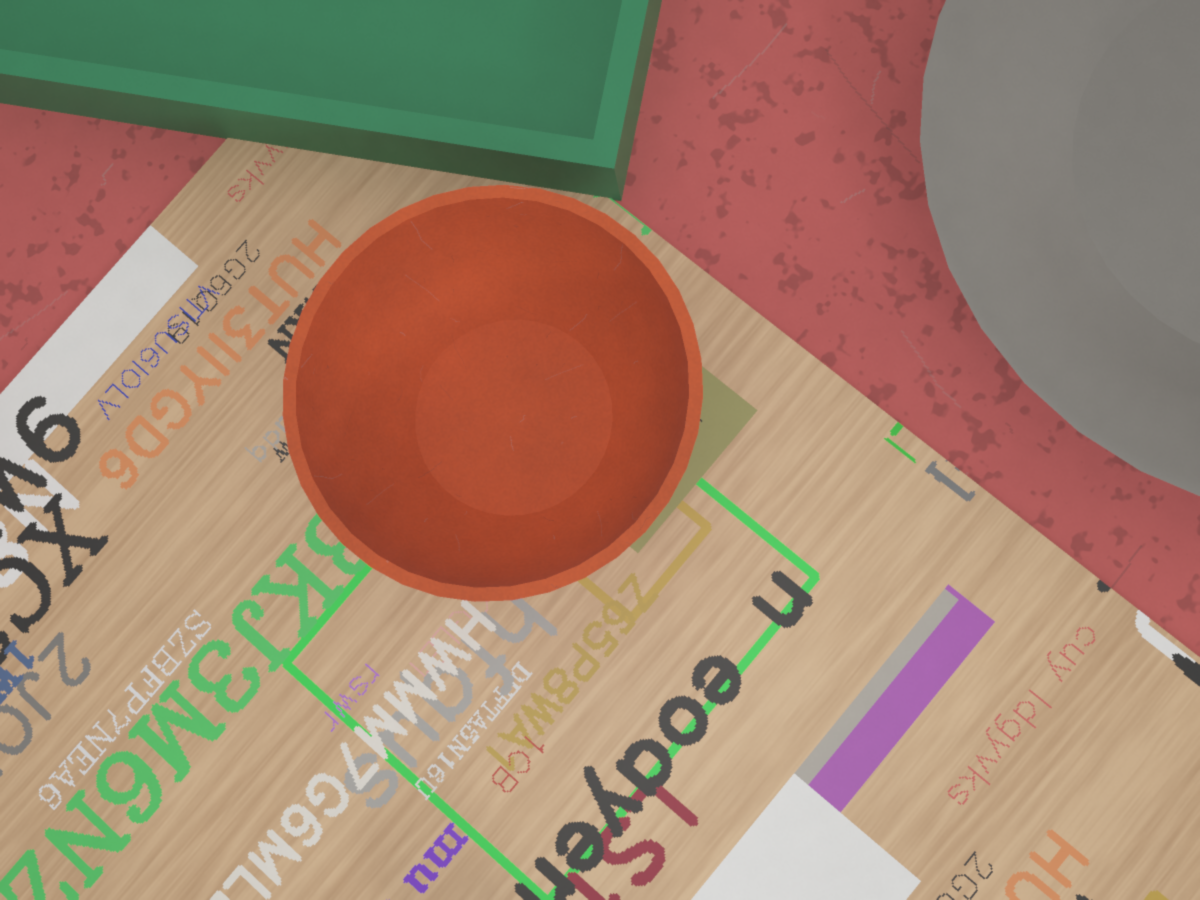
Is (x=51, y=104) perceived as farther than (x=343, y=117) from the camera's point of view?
Yes

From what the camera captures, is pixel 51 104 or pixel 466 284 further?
pixel 51 104

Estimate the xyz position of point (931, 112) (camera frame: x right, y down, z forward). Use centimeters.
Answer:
(7.6, -7.8, 31.1)

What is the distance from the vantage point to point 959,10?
1.034 feet

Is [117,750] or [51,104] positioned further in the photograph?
[51,104]

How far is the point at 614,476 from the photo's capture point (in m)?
0.318

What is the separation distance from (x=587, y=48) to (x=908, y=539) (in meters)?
0.147

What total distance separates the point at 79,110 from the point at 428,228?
0.112 m

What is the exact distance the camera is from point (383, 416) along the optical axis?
32.4 cm

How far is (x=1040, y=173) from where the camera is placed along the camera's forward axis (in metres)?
0.322

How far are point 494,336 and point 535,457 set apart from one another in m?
0.032

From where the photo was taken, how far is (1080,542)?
1.033 feet

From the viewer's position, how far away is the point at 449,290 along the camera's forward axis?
325 mm

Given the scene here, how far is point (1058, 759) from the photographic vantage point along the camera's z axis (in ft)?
1.005

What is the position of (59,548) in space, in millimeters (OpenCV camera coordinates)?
(-134, 24, 336)

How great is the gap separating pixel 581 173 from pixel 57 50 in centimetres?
14.8

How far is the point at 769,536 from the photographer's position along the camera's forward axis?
32.0 centimetres
